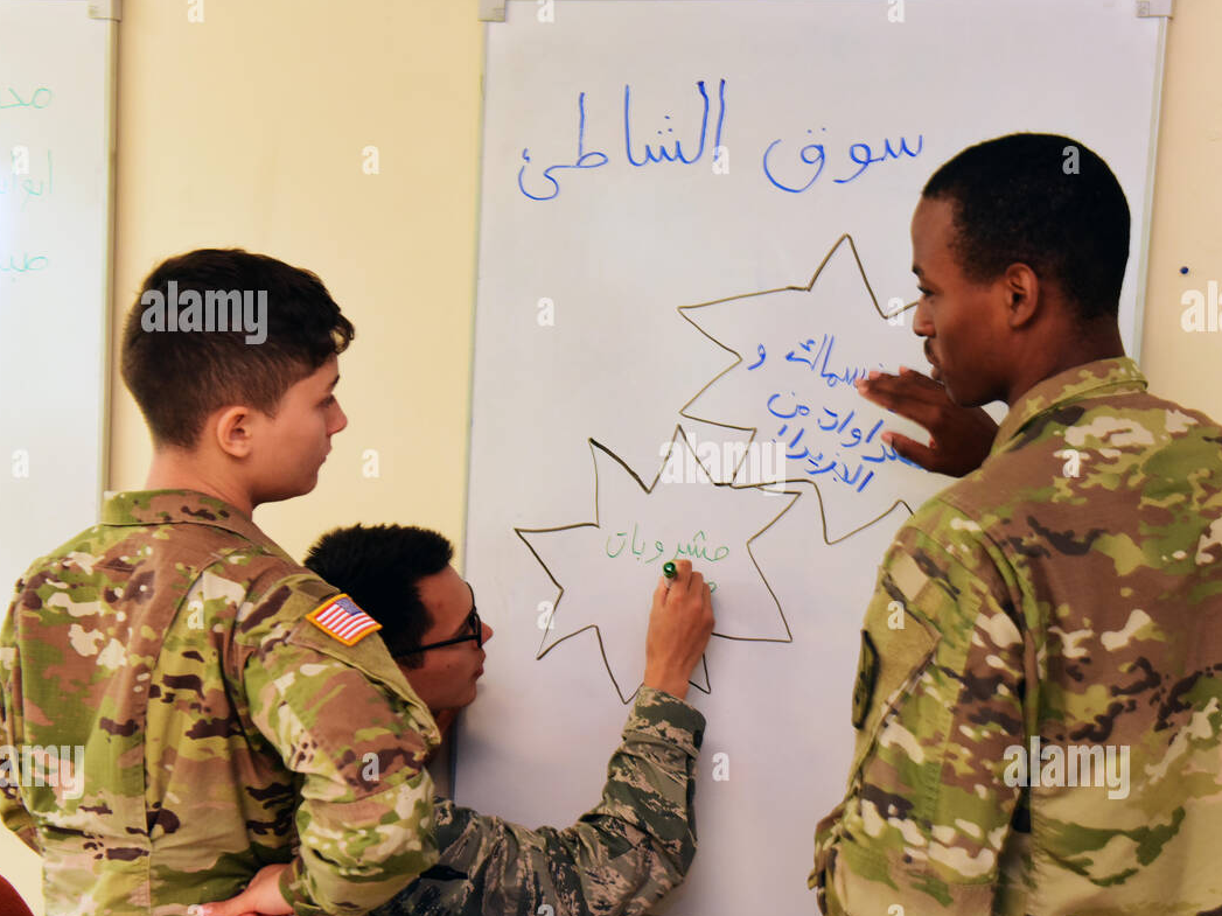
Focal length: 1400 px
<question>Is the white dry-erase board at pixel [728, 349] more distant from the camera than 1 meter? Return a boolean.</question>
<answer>True</answer>
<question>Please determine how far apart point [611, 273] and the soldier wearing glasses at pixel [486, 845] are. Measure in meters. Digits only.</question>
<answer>0.64</answer>
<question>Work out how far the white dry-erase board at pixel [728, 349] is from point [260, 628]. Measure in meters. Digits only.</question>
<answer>0.61</answer>
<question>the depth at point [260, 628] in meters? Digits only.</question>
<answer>1.15</answer>
